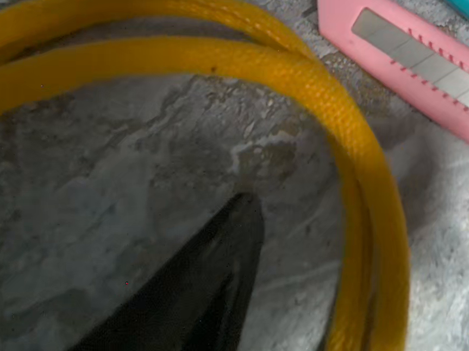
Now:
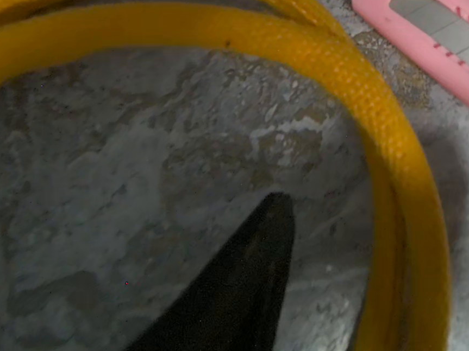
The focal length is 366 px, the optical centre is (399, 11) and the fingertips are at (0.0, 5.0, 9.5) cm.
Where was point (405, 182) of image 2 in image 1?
[368, 178]
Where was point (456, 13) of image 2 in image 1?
[409, 34]
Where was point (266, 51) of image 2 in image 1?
[246, 74]
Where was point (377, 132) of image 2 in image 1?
[343, 136]
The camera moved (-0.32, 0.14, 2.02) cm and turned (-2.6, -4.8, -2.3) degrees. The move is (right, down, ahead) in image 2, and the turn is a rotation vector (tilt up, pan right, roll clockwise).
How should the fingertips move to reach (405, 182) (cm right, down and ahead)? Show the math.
In image 1: (368, 178)
Lens distortion: small
Corrected for the turn = (368, 178) rotated by (2.6, 4.8, 2.3) degrees = (393, 157)
Shift in y = 157 - 182 = -25 px
Pixels from centre = 157 - 11 = 146 px
Depth = (focal length * move down - pixels from centre * move ahead) / shift = (366 * 0.14 - 146 * 2.02) / (-25) = (51.24 - 294.92) / (-25) = -243.68 / (-25) = 9.7 cm
Right of the camera: about 0.2 cm
Down from the camera: about 4.3 cm
From the fingertips = (right, down, depth) - fingertips = (0.2, 4.3, 9.7) - (0.0, 5.0, 9.5) = (0.2, -0.7, 0.2) cm
Between the fingers? maybe
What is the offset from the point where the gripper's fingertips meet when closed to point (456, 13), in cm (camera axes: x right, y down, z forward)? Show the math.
In image 1: (409, 34)
Lens distortion: small
Corrected for the turn = (409, 34) rotated by (2.6, 4.8, 2.3) degrees = (439, 18)
Shift in x = 439 - 456 = -17 px
Pixels from centre = 439 - 399 = 40 px
Depth = (focal length * move right - pixels from centre * move ahead) / shift = (366 * (-0.32) - 40 * 2.02) / (-17) = (-117.12 - 80.8) / (-17) = -197.92 / (-17) = 11.6 cm
Right of the camera = (x - centre x) * depth / focal length = (456 - 399) * 11.6 / 366 = 1.8 cm
Down from the camera = (y - centre y) * depth / focal length = (13 - 11) * 11.6 / 366 = 0.1 cm
From the fingertips = (right, down, depth) - fingertips = (1.8, 0.1, 11.6) - (0.0, 5.0, 9.5) = (1.8, -4.9, 2.1) cm
Between the fingers? no
